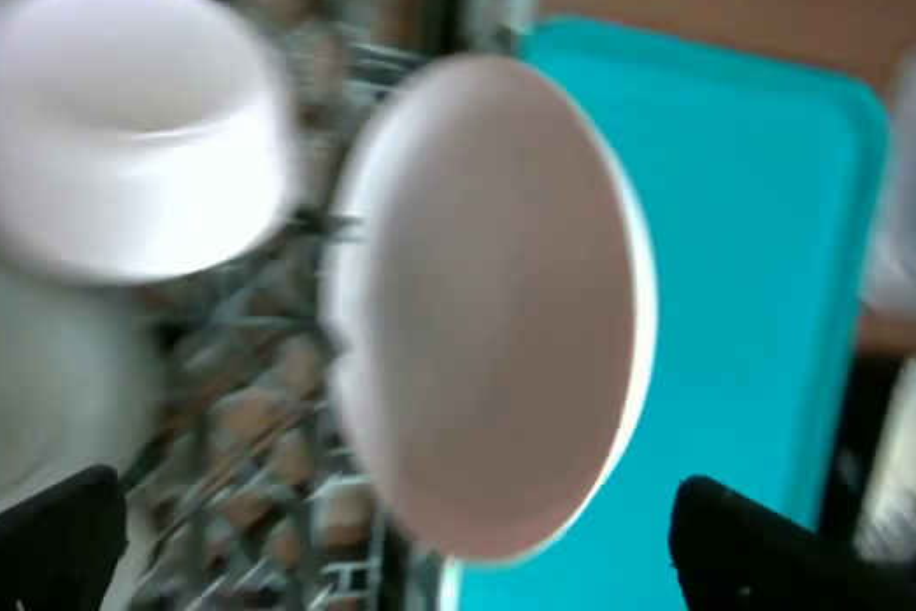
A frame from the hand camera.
From the wrist camera, does the teal tray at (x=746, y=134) show up left or right of the gripper?
right

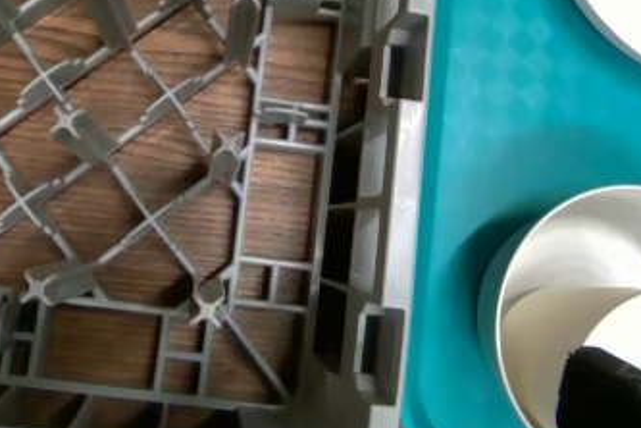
From the wrist camera, does the teal tray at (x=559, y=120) show up left or right of the gripper?
right

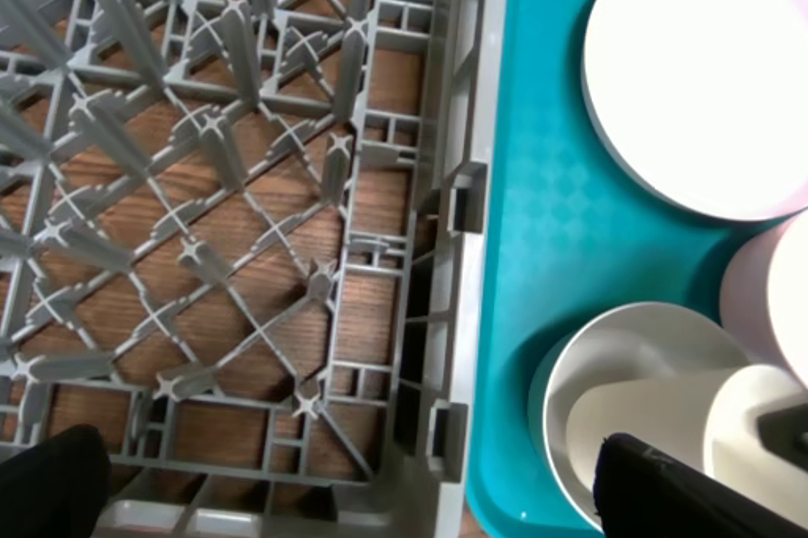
From the wrist camera, does the teal tray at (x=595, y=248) show up left or right of the gripper?
right

